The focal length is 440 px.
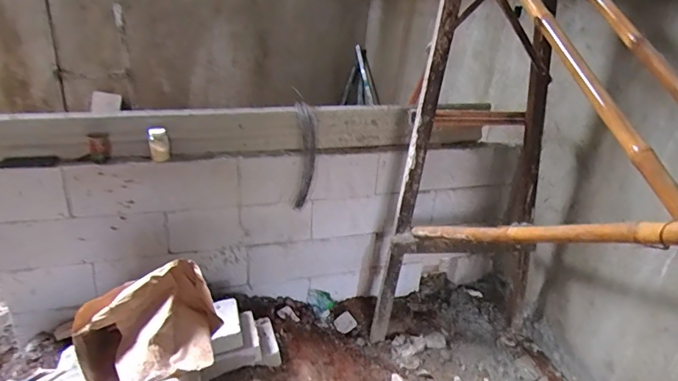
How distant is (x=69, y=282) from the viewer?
1.648 metres

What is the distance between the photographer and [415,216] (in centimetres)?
201.3

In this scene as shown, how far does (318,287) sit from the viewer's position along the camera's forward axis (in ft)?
6.667

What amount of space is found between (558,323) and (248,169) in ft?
4.928

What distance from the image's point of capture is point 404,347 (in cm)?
192.0

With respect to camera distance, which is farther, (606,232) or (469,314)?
(469,314)

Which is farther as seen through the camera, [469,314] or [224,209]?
[469,314]

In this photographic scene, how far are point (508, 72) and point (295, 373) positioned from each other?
166.5cm

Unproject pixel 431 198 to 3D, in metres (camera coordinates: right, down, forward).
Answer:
(0.420, 0.035, 2.016)

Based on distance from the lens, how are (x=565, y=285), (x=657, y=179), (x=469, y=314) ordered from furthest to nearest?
(x=469, y=314)
(x=565, y=285)
(x=657, y=179)

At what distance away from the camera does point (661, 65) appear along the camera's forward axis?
1153 millimetres

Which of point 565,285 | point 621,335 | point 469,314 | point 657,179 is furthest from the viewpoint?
point 469,314

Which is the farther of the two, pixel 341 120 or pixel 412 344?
pixel 412 344

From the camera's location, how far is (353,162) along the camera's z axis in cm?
183.1

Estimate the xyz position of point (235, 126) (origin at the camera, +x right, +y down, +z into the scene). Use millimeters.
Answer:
(-386, -240, 1651)

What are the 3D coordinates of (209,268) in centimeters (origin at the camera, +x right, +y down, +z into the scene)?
(-52.3, 31.7, 179.2)

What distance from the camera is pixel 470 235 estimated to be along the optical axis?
139.0 centimetres

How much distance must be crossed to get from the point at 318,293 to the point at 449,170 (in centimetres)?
82.5

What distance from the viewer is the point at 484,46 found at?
7.648 feet

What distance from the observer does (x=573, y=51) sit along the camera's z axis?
115.4 centimetres

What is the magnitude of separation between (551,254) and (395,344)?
2.637 ft

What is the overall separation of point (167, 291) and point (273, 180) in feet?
2.096

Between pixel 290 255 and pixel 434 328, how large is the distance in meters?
0.742
